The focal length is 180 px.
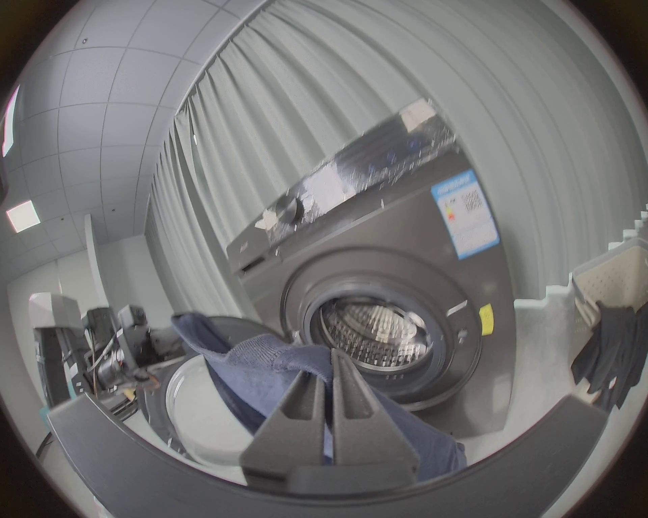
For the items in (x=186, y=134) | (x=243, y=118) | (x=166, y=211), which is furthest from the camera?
(x=166, y=211)

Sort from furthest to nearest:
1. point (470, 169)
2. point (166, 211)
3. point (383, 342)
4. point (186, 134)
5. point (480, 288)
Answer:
point (166, 211)
point (186, 134)
point (383, 342)
point (480, 288)
point (470, 169)

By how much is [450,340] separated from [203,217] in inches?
67.50

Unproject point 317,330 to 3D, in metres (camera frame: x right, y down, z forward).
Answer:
(-0.020, 0.191, 0.445)

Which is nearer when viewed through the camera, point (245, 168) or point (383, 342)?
point (383, 342)

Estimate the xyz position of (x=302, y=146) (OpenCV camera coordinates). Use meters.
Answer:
(-0.123, -0.619, 0.868)

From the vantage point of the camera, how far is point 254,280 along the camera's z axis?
0.452m

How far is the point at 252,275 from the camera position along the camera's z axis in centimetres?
45.0

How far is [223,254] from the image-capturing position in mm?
1330

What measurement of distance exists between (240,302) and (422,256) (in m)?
1.427

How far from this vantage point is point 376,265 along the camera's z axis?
0.961 ft

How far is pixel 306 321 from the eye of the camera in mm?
407

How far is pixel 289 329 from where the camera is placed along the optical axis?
460mm

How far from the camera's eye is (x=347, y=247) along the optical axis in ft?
0.987

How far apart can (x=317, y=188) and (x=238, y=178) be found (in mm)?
1082

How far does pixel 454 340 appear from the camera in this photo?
0.841ft

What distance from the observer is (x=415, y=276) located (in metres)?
0.265

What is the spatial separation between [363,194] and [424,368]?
403mm

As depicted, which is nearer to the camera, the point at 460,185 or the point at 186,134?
the point at 460,185

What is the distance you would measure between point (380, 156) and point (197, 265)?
1848 mm

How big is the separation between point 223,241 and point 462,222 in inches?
57.57

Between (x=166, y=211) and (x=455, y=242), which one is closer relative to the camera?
(x=455, y=242)

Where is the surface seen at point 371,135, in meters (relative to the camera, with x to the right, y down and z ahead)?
(0.072, -0.188, 0.230)
